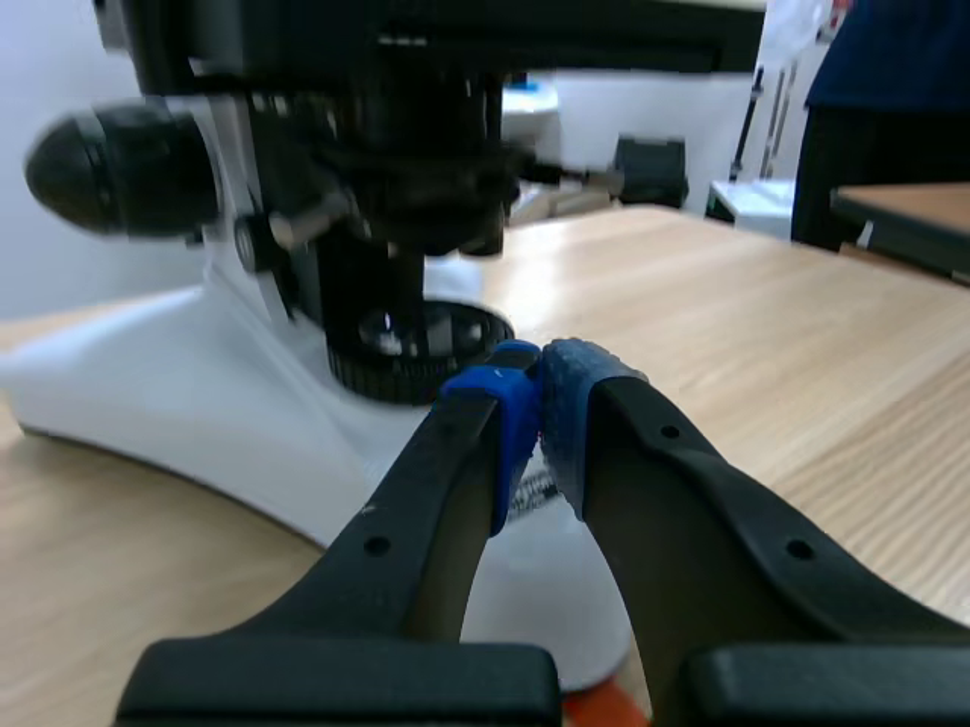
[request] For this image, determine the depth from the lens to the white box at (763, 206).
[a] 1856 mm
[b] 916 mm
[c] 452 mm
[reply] [a] 1856 mm
